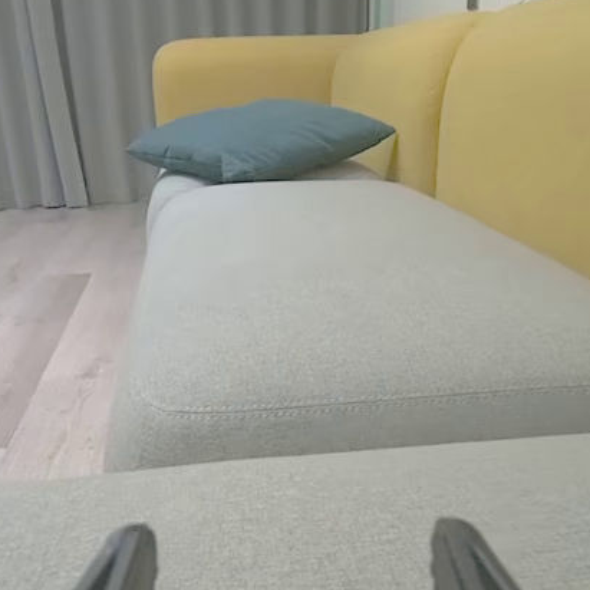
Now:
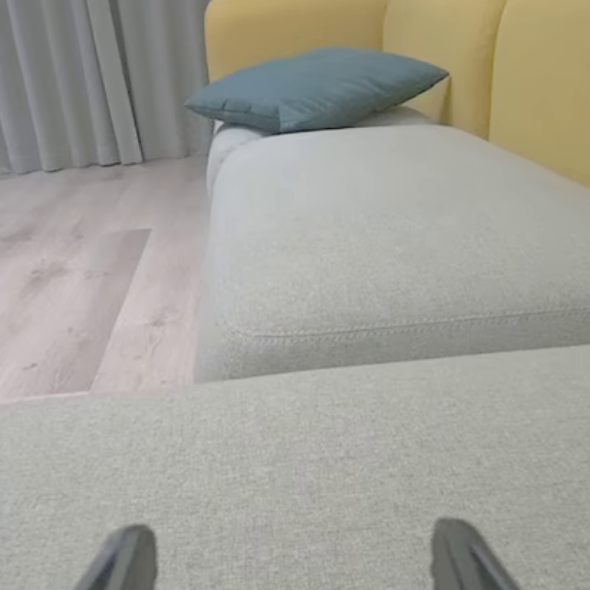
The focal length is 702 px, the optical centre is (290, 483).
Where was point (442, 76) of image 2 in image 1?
[389, 132]
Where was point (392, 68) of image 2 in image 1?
[339, 122]
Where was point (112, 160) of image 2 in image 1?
[57, 202]
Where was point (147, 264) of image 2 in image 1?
[83, 311]
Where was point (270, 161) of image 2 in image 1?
[209, 212]
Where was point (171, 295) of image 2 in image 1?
[106, 344]
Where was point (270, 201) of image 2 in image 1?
[202, 255]
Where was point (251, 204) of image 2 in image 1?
[182, 257]
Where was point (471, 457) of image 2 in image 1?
out of view
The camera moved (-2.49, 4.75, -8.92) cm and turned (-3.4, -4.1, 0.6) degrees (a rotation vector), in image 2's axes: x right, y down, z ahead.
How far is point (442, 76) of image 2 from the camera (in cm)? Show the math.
Match in image 1: (389, 132)
Lens distortion: small
With the camera's turn undone = (389, 132) rotated by (3.4, 4.1, -0.6) degrees = (441, 72)
Disparity in y = 72 − 76 = -4 px, too small to triangulate
Estimated depth ≈ 168.1 cm
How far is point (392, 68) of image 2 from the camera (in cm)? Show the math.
Match in image 1: (339, 122)
Lens distortion: too large to triangulate
Estimated depth ≈ 165.4 cm
